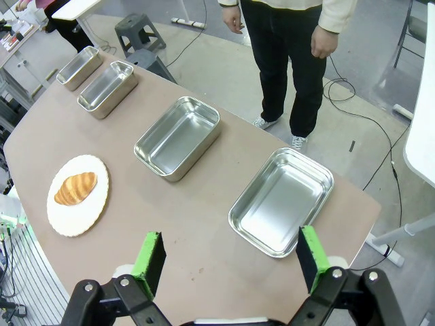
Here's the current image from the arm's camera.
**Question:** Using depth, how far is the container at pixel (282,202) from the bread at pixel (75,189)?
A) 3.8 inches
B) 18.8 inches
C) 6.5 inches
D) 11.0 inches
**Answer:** B)

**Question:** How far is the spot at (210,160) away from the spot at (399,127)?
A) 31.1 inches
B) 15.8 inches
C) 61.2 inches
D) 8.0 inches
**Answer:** C)

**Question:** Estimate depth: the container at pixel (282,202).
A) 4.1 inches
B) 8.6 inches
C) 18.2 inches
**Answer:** C)

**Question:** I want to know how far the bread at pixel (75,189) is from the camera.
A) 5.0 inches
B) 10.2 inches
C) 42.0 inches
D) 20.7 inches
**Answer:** D)

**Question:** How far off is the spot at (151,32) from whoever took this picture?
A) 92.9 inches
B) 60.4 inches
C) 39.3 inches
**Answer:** A)

